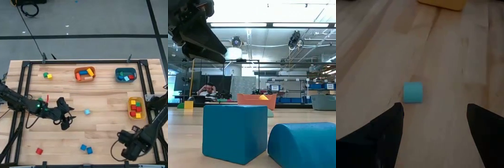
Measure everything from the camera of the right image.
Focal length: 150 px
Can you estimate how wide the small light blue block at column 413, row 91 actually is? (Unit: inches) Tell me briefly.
roughly 1.2 in
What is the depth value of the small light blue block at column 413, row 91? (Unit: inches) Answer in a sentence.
I'd estimate 9.2 in.
